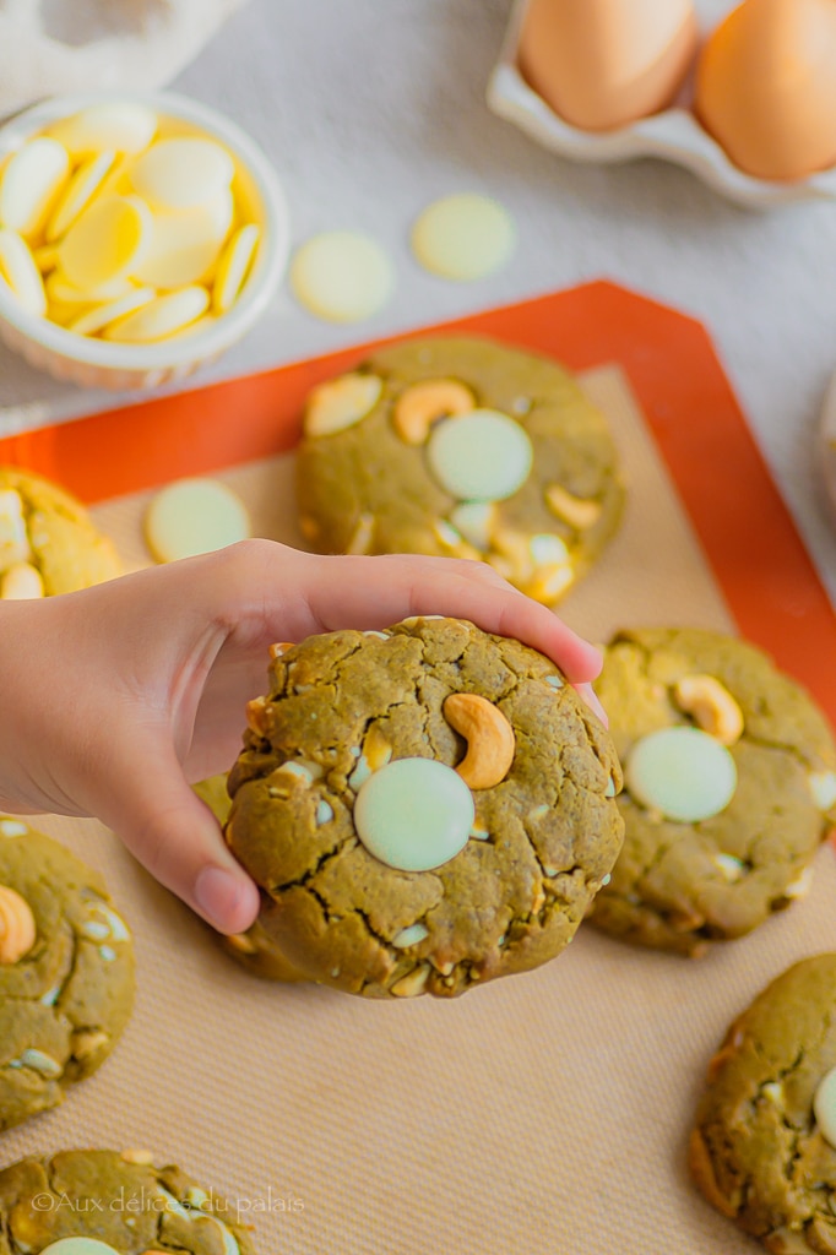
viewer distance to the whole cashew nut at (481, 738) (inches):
16
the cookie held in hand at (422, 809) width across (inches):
3
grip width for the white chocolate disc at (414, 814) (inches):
1
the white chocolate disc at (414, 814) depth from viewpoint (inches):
15
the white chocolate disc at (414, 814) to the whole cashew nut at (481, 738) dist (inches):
1
